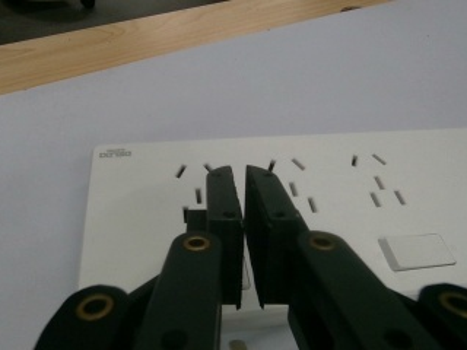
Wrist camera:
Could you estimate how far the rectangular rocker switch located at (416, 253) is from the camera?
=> Roughly 13.0 cm from the viewpoint.
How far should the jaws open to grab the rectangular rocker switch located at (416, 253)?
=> Probably around 1.4 cm.
